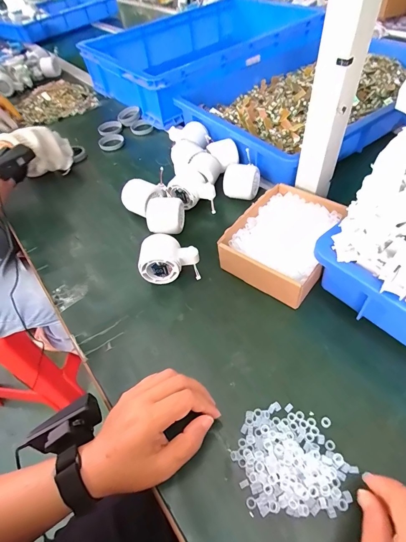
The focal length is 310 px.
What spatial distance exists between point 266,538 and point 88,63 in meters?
1.064

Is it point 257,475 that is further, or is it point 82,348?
point 82,348

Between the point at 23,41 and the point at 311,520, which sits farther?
the point at 23,41

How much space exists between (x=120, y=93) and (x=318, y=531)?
1038mm

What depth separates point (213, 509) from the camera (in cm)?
29.2

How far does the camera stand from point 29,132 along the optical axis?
0.607 metres

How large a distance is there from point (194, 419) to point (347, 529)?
0.160 m

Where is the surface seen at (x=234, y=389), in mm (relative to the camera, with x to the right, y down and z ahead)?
(37, 136, 357)

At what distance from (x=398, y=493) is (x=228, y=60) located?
2.808ft

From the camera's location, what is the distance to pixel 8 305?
0.654 m

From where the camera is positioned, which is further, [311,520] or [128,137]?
[128,137]

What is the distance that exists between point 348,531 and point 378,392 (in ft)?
0.439

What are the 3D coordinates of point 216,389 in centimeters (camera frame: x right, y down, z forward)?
(1.6, 13.6, 35.8)

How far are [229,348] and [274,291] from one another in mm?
102

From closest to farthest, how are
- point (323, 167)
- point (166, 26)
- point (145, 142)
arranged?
point (323, 167)
point (145, 142)
point (166, 26)

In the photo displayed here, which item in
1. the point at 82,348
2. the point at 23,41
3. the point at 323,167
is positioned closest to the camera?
the point at 82,348

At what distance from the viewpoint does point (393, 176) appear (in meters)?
0.354

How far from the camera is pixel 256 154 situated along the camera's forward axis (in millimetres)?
560

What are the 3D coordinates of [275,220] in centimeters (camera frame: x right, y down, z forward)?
(11.2, -7.9, 48.3)

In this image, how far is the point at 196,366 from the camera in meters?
0.379

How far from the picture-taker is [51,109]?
84.3 centimetres

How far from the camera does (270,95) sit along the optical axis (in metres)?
0.740

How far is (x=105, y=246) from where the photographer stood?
517 mm
